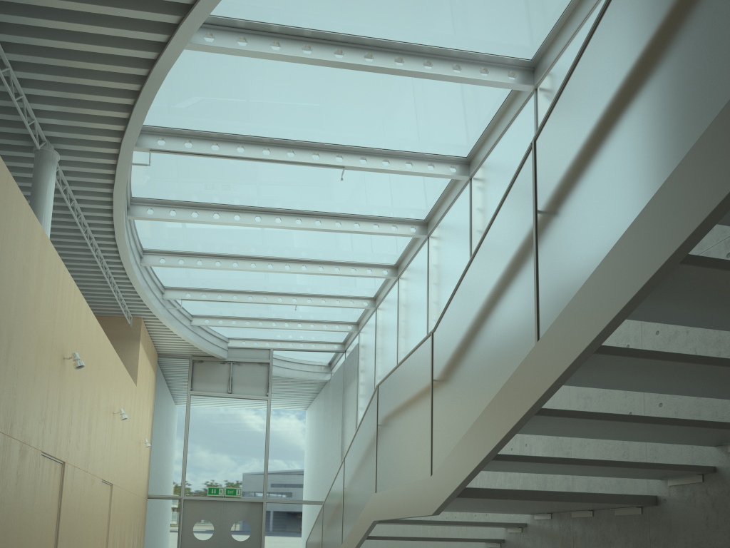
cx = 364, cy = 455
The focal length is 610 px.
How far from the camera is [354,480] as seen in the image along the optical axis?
6396mm

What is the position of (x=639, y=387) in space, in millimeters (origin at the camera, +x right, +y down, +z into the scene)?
(1330, -327, 2932)

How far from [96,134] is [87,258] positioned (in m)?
3.35

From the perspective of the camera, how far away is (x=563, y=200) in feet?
8.31

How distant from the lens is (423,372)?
4269mm

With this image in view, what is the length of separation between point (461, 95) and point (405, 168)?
4.08 ft

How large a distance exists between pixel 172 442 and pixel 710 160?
1435cm

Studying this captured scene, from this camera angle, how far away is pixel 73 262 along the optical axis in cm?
942

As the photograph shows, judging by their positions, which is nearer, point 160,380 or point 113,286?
point 113,286

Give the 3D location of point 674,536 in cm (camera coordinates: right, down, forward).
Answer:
(201, 52, 394)

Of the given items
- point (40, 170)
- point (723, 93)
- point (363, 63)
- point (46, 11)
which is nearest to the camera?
point (723, 93)

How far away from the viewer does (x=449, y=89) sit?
6529 millimetres

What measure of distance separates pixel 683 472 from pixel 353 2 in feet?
16.0

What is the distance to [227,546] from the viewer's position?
48.9 ft

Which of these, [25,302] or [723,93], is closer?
[723,93]

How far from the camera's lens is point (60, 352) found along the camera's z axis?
6.59 meters

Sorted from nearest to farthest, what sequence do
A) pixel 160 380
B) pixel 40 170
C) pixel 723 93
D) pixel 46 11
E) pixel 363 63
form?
1. pixel 723 93
2. pixel 46 11
3. pixel 363 63
4. pixel 40 170
5. pixel 160 380

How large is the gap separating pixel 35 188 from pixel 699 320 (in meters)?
6.46

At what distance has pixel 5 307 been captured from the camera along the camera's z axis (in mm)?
4954

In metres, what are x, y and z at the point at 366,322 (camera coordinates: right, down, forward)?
(0.04, -3.02, 13.72)

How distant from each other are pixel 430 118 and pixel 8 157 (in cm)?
473

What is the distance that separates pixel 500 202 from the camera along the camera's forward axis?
10.3 ft

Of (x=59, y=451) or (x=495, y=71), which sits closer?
(x=495, y=71)
